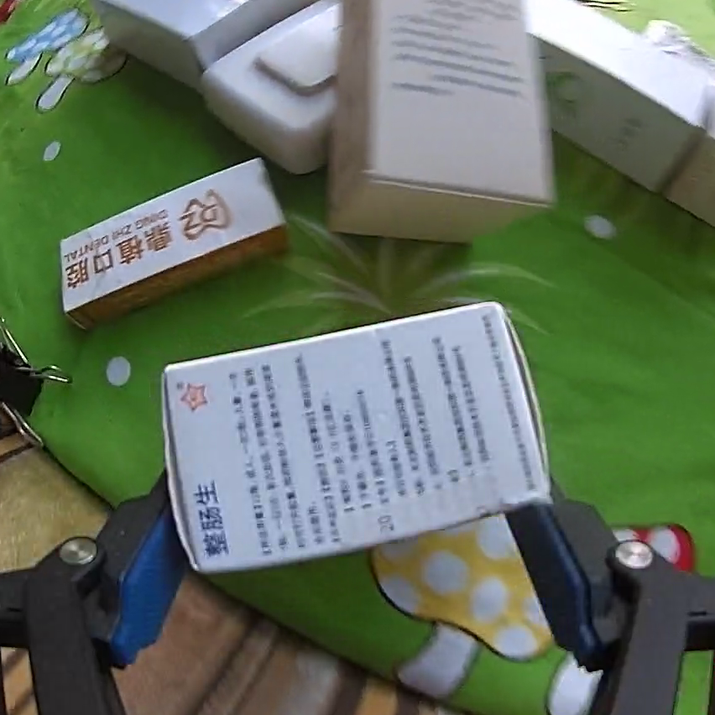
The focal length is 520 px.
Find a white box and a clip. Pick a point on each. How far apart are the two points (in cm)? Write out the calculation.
White box: pixel (359, 439), depth: about 8.7 cm
Clip: pixel (6, 370), depth: about 14.4 cm
Offset in the image plane: about 11.9 cm
Depth offset = 14.4 - 8.7 = 5.7 cm
Distance = sqrt(offset in the image plane^2 + depth offset^2) = sqrt(11.9^2 + 5.7^2) = 13.2 cm
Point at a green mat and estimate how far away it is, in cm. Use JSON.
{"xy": [644, 337], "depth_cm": 15.9}
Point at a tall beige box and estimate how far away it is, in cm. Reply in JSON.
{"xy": [436, 70], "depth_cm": 12.0}
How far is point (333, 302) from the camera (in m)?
0.167
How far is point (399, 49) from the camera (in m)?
0.119
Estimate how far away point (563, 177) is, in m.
0.182
